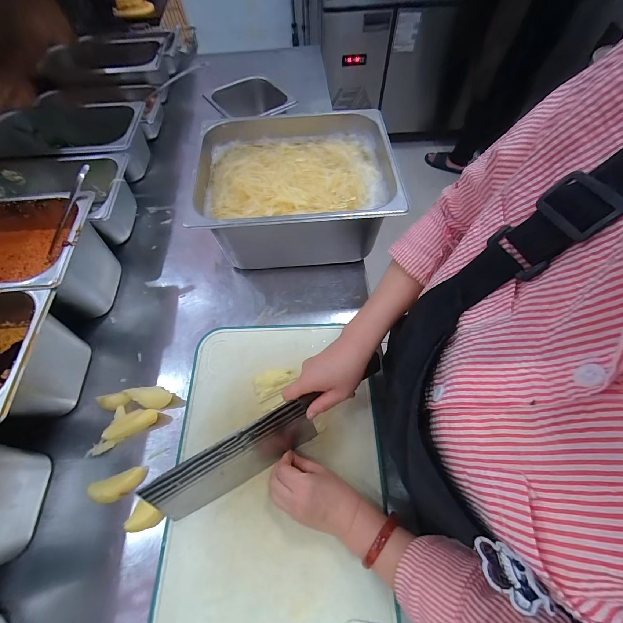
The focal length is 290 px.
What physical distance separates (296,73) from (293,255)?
2.590 ft

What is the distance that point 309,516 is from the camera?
327mm

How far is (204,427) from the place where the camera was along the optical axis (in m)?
0.410

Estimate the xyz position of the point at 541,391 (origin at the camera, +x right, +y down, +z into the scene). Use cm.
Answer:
(12.2, 4.2, 15.4)

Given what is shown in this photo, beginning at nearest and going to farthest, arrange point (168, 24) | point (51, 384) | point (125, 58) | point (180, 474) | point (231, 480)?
point (180, 474)
point (231, 480)
point (51, 384)
point (125, 58)
point (168, 24)

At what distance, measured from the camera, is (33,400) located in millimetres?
368

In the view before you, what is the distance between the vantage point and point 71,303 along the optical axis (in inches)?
17.17

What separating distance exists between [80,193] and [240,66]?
30.49 inches

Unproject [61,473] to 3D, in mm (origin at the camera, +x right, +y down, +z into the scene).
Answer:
(-342, 221, 398)

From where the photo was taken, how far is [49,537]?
366mm

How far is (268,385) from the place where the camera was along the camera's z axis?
1.426 ft

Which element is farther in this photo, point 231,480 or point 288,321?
point 288,321

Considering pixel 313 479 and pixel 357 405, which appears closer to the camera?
pixel 313 479

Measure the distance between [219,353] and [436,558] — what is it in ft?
1.193

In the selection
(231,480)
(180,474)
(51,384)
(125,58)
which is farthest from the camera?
(125,58)

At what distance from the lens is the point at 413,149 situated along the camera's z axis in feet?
6.610

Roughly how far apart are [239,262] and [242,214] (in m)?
0.086

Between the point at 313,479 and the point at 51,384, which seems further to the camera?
the point at 51,384

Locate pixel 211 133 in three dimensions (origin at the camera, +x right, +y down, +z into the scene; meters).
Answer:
(-0.173, -0.310, 0.505)

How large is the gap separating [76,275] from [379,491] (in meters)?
0.519

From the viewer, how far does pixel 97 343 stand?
0.481 meters

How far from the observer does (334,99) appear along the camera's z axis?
1.845 metres

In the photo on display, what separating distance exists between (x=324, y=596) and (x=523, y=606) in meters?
0.267
